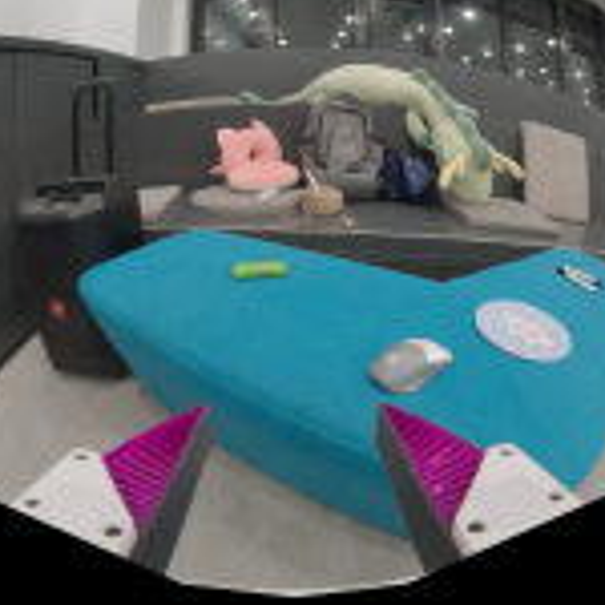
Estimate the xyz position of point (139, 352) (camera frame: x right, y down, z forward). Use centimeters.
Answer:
(-32.4, 10.5, 64.8)

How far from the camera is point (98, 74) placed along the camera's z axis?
1220 millimetres

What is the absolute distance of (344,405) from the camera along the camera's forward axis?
41.9cm

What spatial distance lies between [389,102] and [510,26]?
92.10 inches

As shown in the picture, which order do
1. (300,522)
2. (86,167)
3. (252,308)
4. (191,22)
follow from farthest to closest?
1. (191,22)
2. (86,167)
3. (300,522)
4. (252,308)

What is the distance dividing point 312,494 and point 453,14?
3.45m

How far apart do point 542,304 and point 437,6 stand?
2.94 metres

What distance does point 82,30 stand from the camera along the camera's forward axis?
1381 mm

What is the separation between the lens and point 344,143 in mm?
1298

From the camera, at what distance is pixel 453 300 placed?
2.150 ft

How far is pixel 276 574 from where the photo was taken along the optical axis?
560 mm

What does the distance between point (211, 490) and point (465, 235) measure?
1.03 metres

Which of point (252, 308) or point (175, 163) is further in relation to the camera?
point (175, 163)

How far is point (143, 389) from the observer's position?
0.96 meters

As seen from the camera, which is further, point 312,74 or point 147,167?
point 312,74

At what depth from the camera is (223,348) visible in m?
0.51

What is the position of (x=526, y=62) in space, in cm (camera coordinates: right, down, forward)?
(211.0, -215.7, 215.5)

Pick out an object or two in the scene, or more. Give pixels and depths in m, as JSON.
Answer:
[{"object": "pink plush toy", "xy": [248, 155], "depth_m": 1.357}, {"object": "grey sofa", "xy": [385, 215], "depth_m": 1.216}, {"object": "large green plush toy", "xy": [381, 86], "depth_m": 1.320}, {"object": "grey computer mouse", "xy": [413, 360], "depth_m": 0.435}, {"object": "round white disc", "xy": [526, 332], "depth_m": 0.529}, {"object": "teal table", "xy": [268, 332], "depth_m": 0.551}]
